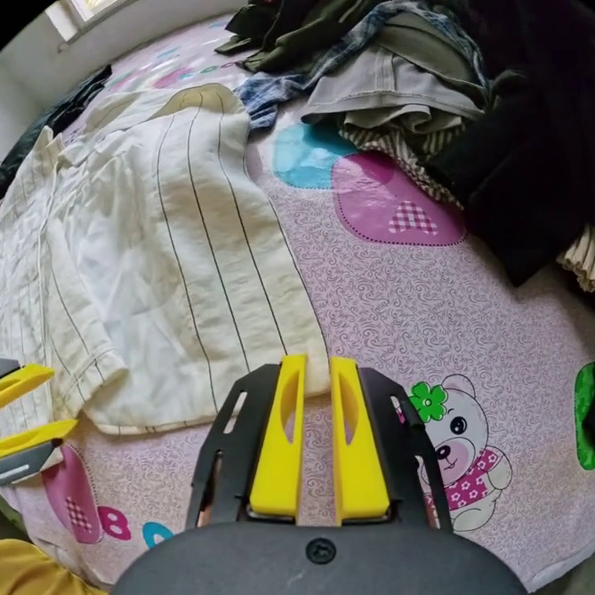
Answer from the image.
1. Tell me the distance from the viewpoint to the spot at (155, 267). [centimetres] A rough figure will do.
19
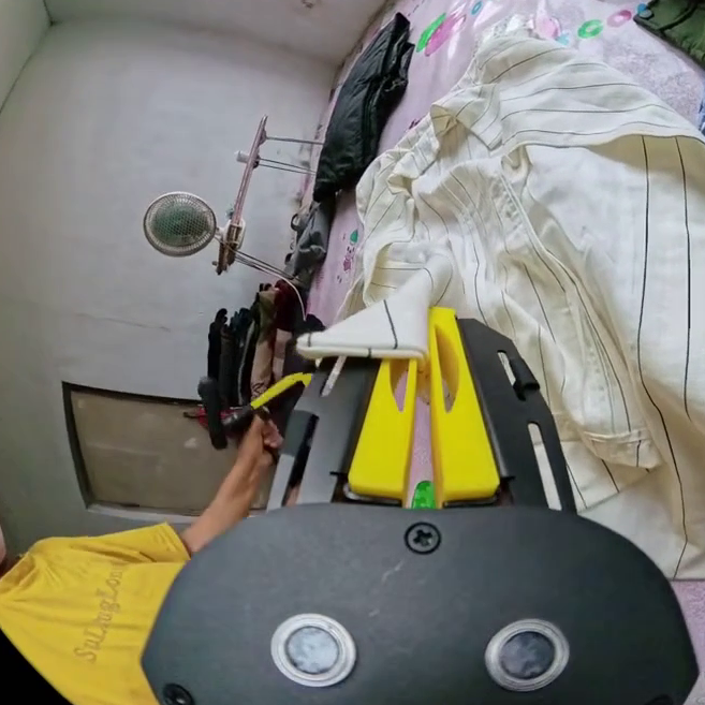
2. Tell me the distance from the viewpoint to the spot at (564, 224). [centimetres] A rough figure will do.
16
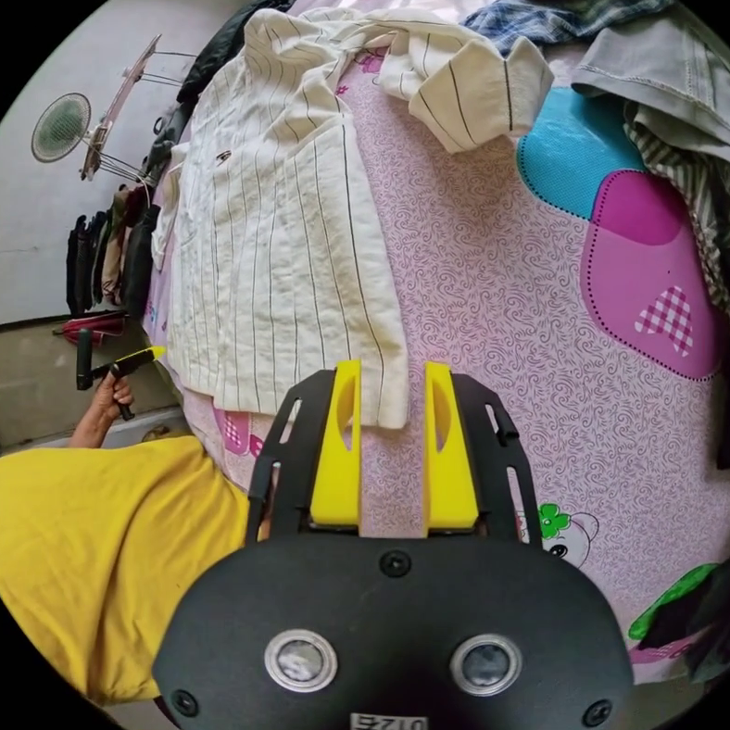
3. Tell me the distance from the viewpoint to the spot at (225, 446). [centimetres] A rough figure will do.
32
